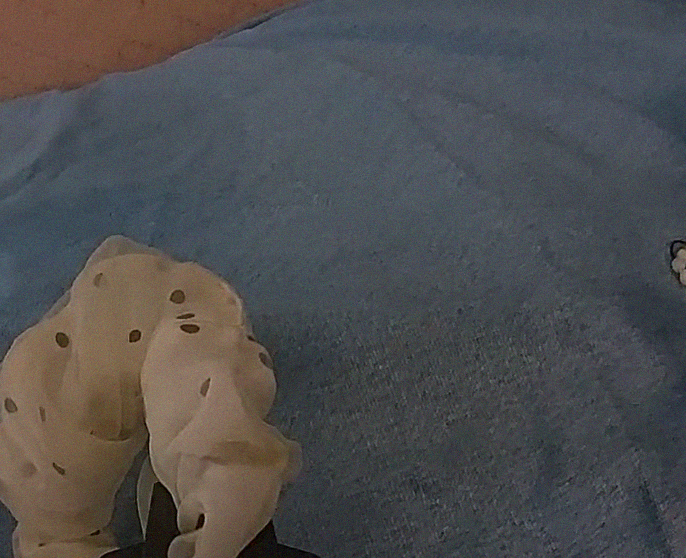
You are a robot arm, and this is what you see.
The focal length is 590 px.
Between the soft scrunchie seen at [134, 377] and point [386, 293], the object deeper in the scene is point [386, 293].
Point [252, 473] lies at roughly 9.9 centimeters from the camera.
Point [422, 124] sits 28.3 centimeters from the camera.
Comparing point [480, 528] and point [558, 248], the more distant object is point [558, 248].
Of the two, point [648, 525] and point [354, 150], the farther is point [354, 150].
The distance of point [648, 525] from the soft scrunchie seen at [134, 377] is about 14.7 centimeters.
